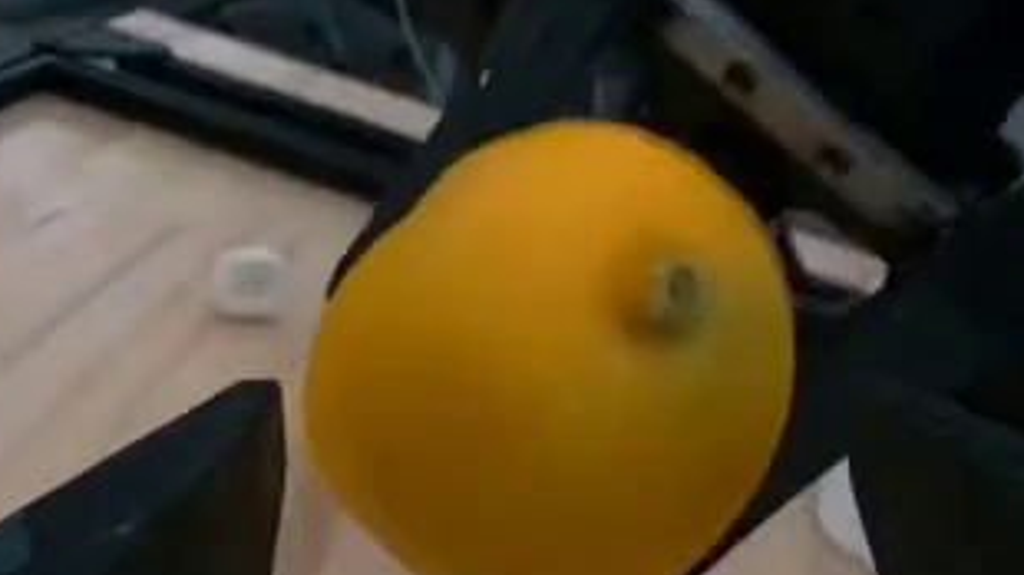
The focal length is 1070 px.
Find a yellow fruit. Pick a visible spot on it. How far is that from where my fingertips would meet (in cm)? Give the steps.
Where the fingertips would meet: at (586, 438), depth ≈ 11.0 cm
Yellow fruit: at (549, 384), depth ≈ 10.1 cm
Forward = object depth - fingertip depth = 10.1 - 11.0 = -0.9 cm
Right of the fingertips ≈ -0.4 cm
Down from the fingertips ≈ -0.6 cm
Total distance = √(forward² + right² + down²) = √((-0.9)² + (-0.4)² + (-0.6)²) = 1.2 cm
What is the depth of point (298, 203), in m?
0.581
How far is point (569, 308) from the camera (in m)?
0.102
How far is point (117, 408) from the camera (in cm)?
39.5
